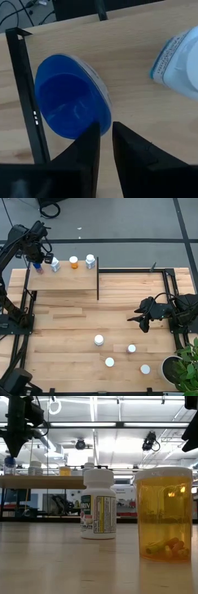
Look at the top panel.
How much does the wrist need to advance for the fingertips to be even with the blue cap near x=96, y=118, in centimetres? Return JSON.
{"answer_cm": 0.8}
